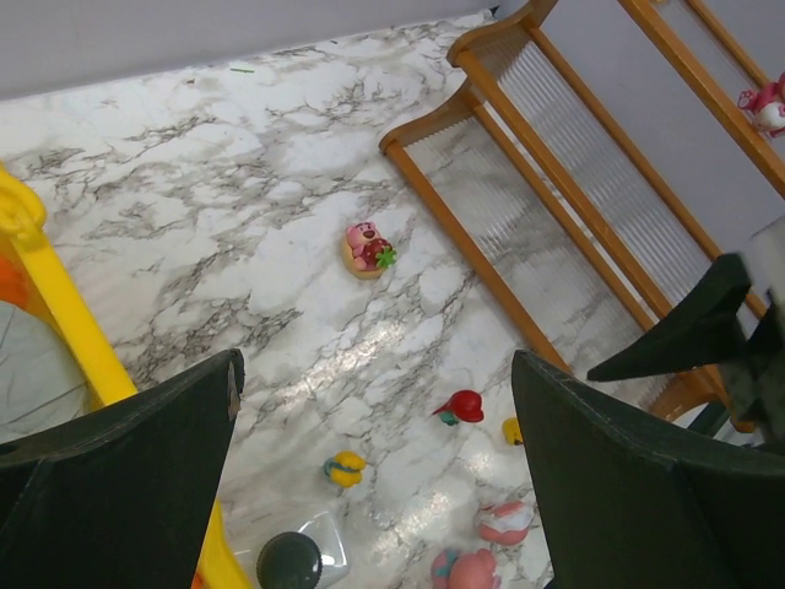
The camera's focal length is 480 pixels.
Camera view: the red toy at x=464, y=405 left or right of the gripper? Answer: right
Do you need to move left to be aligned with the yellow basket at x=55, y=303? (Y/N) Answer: Y
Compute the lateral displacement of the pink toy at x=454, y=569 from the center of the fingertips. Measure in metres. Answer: 0.060 m right
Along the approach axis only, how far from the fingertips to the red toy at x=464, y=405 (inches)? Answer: 5.9 in
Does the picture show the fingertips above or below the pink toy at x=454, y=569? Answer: above
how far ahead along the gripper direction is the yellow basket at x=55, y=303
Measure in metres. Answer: 0.060 m
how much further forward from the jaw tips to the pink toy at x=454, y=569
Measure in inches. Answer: 0.3 in
